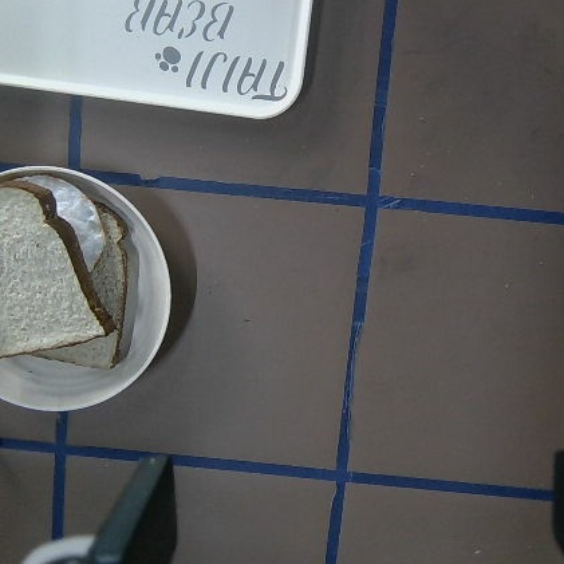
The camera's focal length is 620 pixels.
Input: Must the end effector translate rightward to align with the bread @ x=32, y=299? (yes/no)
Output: no
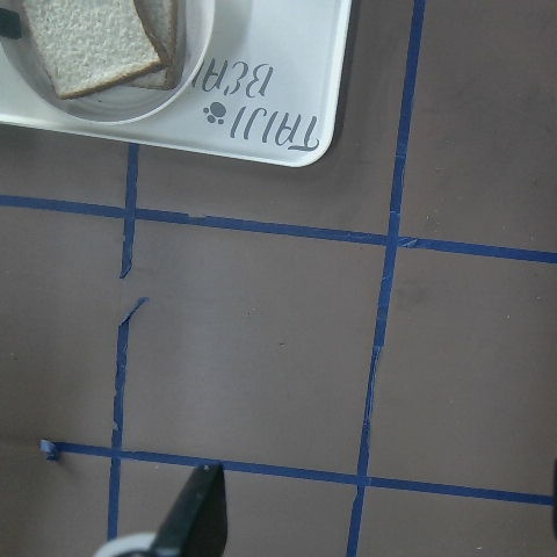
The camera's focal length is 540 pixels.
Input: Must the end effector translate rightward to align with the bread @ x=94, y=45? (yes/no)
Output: no
